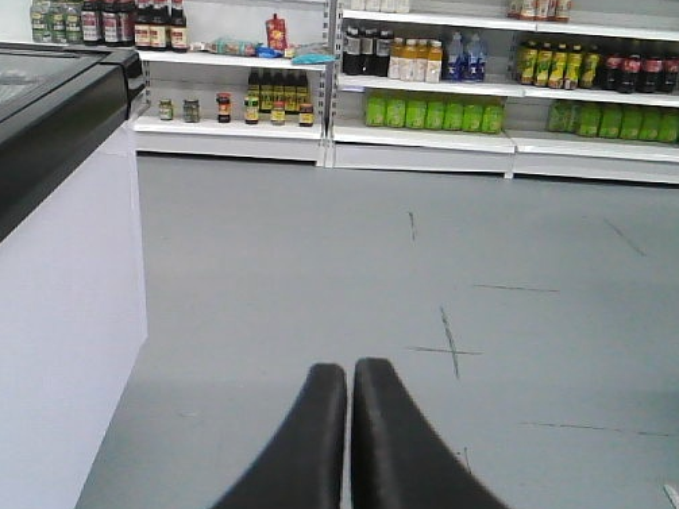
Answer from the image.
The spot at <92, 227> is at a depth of 88.5 centimeters.
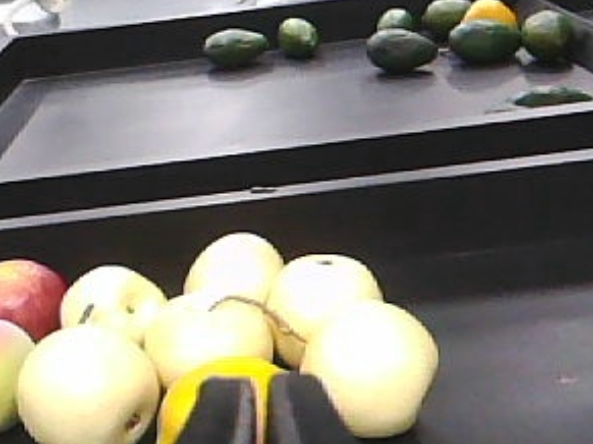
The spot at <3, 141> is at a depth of 128.8 centimeters.
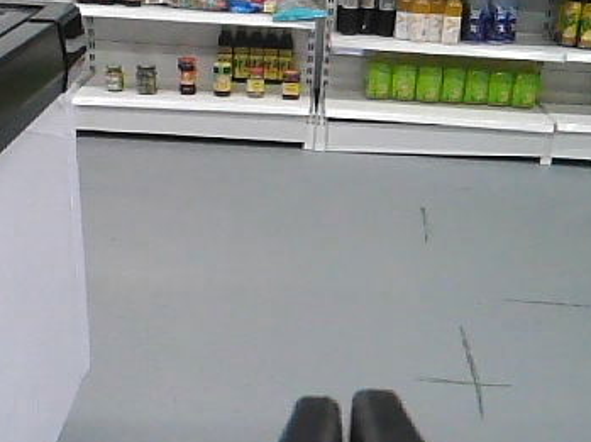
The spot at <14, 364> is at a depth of 88.2 centimeters.
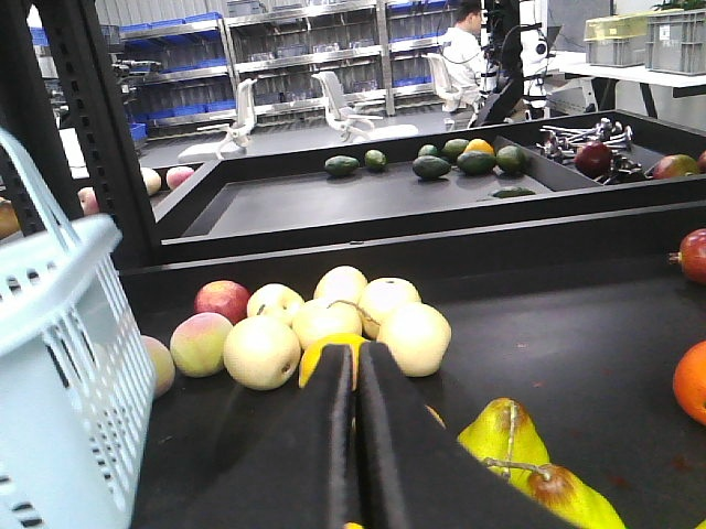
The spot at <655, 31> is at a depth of 224.8 centimeters.
